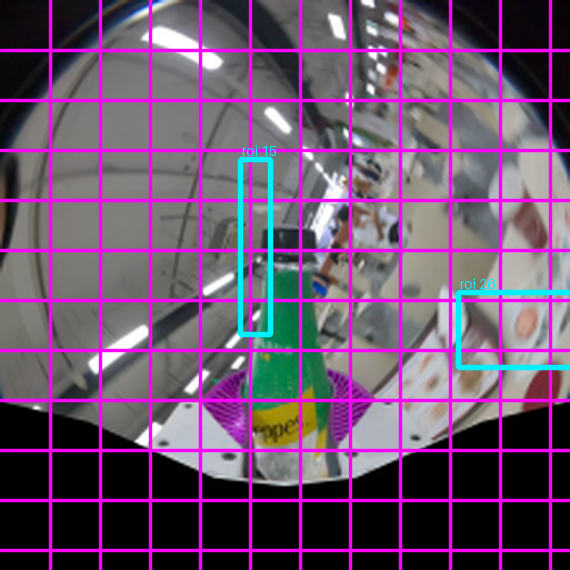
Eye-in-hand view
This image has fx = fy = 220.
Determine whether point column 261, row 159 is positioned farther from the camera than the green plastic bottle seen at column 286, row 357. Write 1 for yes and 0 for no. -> 1
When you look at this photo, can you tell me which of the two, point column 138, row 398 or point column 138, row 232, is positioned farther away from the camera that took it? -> Point column 138, row 398.
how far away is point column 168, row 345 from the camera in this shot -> 472 cm.
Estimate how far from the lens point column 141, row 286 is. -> 331 cm.
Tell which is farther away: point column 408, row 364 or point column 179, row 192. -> Point column 179, row 192.
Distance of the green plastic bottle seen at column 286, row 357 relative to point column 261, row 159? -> 542 cm.
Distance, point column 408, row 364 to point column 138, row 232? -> 361 cm.
